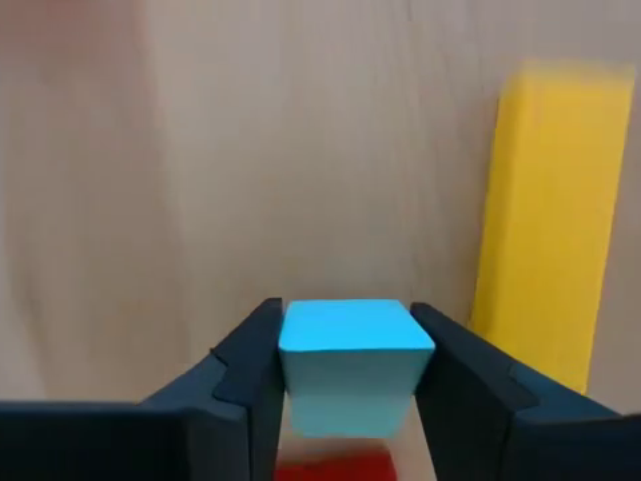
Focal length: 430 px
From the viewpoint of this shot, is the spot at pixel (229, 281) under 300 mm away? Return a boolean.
True
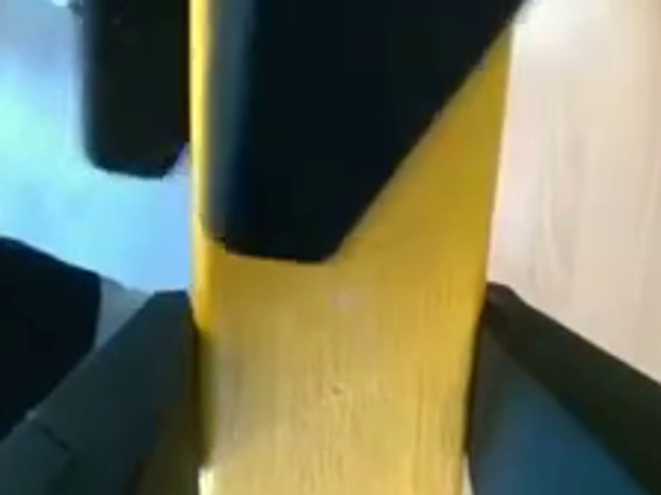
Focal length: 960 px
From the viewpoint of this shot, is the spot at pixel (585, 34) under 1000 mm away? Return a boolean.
True
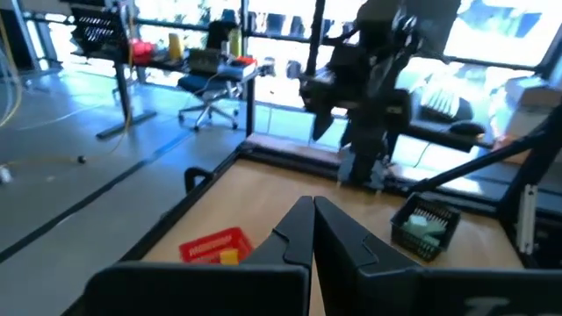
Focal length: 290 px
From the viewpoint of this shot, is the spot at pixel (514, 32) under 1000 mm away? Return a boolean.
False
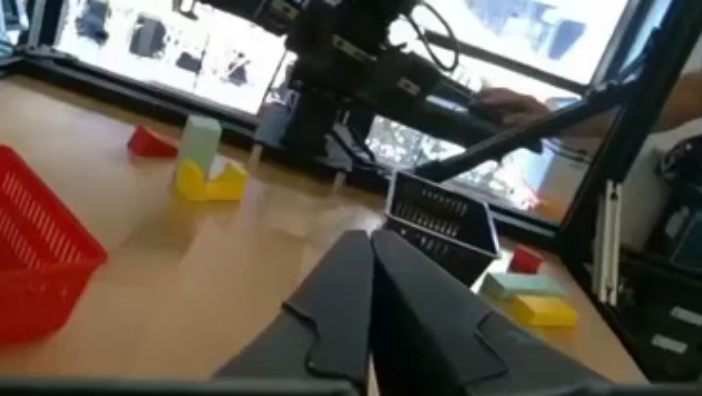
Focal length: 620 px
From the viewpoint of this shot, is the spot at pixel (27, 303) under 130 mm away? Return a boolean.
False
